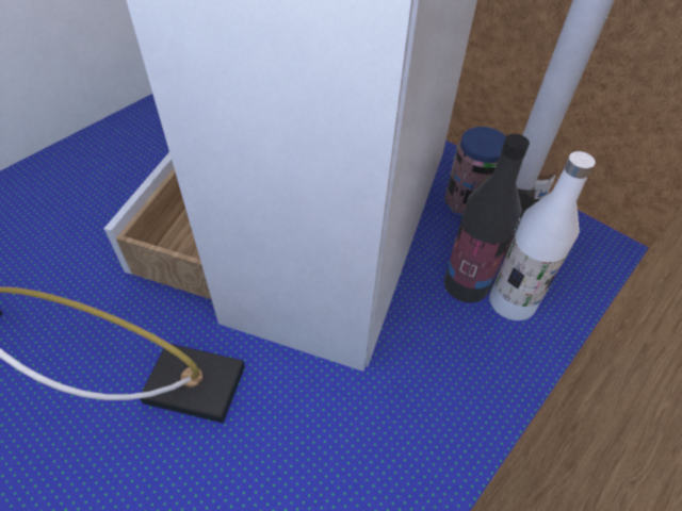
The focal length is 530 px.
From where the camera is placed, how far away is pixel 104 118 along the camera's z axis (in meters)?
1.149

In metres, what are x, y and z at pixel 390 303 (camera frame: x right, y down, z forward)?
(0.080, 0.079, 0.866)

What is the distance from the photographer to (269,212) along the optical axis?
1.924 feet

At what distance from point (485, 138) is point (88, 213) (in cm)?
71.7

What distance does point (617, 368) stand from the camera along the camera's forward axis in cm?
161.6

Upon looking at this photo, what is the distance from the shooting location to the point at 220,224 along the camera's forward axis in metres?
0.634

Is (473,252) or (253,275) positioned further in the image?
(473,252)

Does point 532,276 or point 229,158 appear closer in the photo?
point 229,158

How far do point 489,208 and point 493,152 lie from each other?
20.0cm

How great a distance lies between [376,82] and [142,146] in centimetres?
80.8

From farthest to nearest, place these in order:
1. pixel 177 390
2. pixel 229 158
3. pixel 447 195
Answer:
1. pixel 447 195
2. pixel 177 390
3. pixel 229 158

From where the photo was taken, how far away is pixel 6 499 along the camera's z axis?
0.666m

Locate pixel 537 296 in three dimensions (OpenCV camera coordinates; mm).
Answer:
(296, 62, 804)

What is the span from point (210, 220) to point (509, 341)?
49.1 centimetres

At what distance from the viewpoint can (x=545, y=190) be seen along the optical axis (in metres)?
0.920

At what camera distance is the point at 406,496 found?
681mm

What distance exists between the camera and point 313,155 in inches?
19.74

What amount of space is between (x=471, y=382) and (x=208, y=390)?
377 millimetres

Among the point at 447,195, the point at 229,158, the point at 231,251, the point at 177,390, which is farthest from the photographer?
the point at 447,195

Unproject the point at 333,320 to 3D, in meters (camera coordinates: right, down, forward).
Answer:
(-0.011, 0.087, 0.712)

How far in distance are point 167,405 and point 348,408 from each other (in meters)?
0.248

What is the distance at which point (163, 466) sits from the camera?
69.6 centimetres
